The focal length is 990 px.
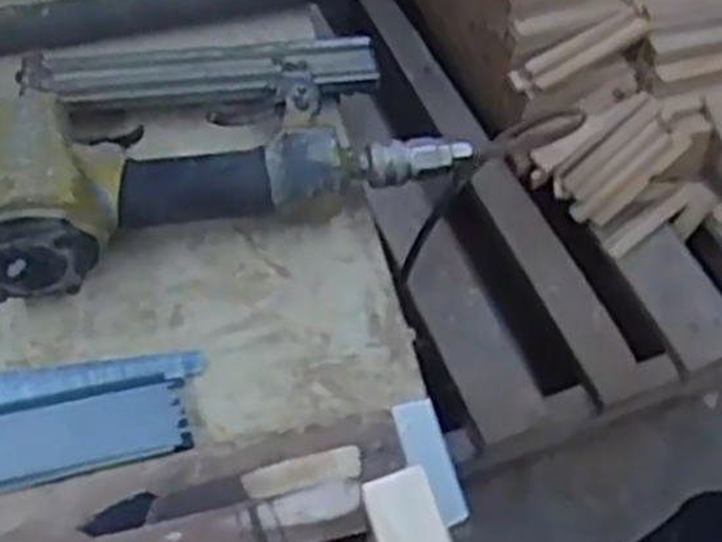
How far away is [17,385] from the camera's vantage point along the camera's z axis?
48.5 cm

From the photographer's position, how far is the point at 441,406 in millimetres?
1147

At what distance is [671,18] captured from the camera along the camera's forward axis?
1264 millimetres

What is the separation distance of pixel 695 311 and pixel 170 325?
0.889m

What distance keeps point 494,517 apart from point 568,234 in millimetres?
389

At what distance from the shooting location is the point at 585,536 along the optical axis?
1.142m

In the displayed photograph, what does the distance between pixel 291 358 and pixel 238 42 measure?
21.0 cm

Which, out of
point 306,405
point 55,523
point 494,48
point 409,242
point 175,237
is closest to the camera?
point 55,523

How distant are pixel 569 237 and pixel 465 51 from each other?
0.351 meters

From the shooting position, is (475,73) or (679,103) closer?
(679,103)

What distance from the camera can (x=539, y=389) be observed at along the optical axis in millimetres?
1180

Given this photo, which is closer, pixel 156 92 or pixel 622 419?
pixel 156 92

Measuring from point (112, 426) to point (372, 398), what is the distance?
126mm

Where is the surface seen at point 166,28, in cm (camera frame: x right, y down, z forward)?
(-12.1, -15.1, 60.6)

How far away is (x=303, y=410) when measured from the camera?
0.494 metres

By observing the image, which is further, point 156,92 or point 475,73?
point 475,73

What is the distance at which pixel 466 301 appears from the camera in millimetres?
1212

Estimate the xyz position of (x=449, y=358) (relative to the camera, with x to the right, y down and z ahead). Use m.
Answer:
(0.103, 0.101, 1.154)

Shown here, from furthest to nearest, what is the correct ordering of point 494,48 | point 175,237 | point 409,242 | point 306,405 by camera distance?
point 494,48 → point 409,242 → point 175,237 → point 306,405

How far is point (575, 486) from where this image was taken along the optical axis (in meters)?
1.186

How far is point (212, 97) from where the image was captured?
576 mm

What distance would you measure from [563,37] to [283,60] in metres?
0.744

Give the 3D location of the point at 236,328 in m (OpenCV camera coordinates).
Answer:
(-0.065, 0.030, 0.517)
